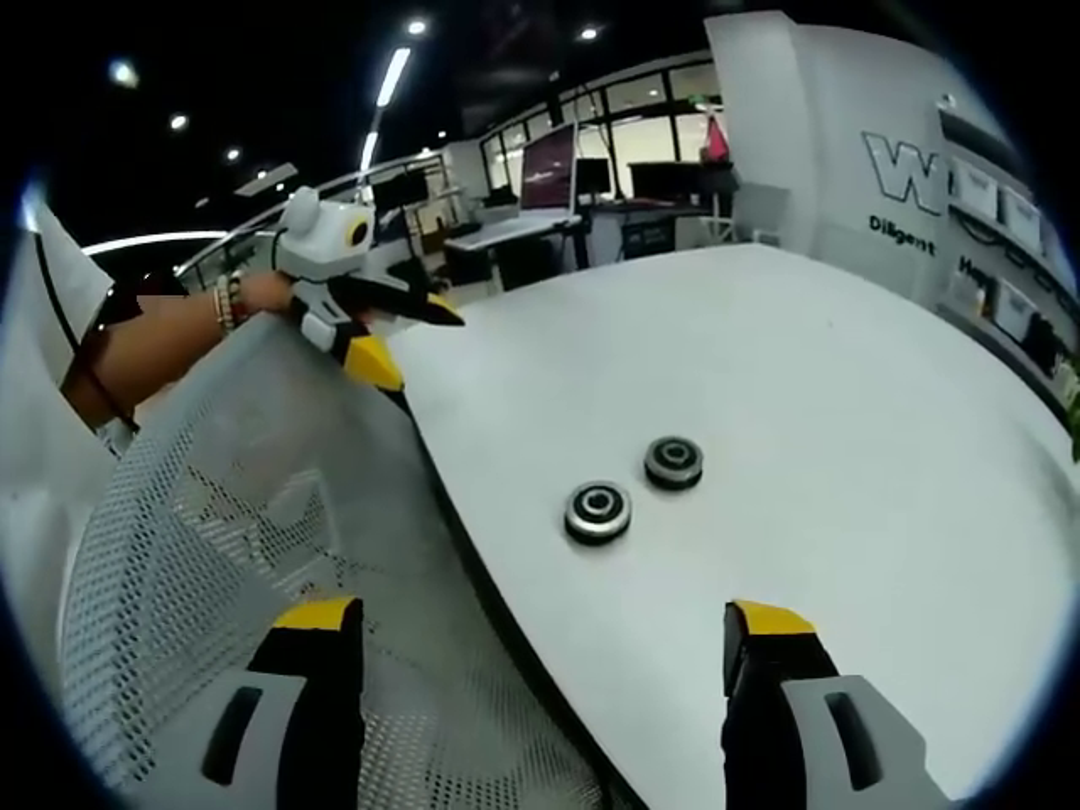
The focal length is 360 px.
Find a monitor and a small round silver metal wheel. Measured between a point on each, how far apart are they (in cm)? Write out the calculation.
Monitor: at (549, 161), depth ≈ 67.6 cm
Small round silver metal wheel: at (598, 507), depth ≈ 21.6 cm
Gap in the image plane ≈ 68.4 cm
Depth gap = 67.6 - 21.6 = 46.0 cm
Straight-line distance = sqrt(gap in the image plane^2 + depth gap^2) = sqrt(68.4^2 + 46.0^2) = 82.4 cm
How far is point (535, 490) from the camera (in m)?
0.257
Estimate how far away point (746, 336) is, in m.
0.400
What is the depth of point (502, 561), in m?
0.214
